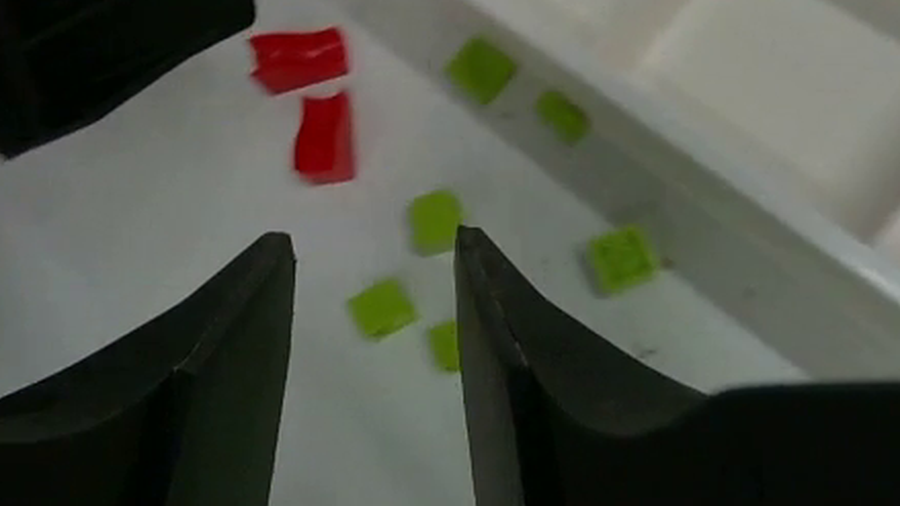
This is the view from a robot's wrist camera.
(1) Suppose a tracker confused the two and placed the lime green brick at 482,70 at the green lego at 624,261's location. In the image, is its error toward the right or left?
Solution: Right.
(2) Measured horizontally, which is nearer the right border of the photo: the green lego at 624,261 or the lime green brick at 482,70?
Solution: The green lego.
